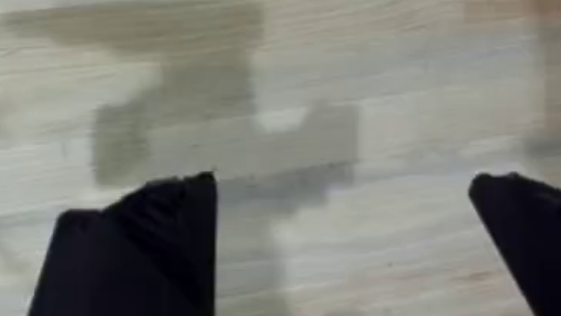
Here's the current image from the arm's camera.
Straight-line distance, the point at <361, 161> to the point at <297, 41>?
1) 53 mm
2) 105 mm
2
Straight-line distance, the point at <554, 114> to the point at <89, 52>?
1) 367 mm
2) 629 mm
1
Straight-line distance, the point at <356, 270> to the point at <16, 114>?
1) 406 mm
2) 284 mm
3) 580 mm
2
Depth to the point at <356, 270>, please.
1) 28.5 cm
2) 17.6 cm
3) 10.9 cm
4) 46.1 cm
4
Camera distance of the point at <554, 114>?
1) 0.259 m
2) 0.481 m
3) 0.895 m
2
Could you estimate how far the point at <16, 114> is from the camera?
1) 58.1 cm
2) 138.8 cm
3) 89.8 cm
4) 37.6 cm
4
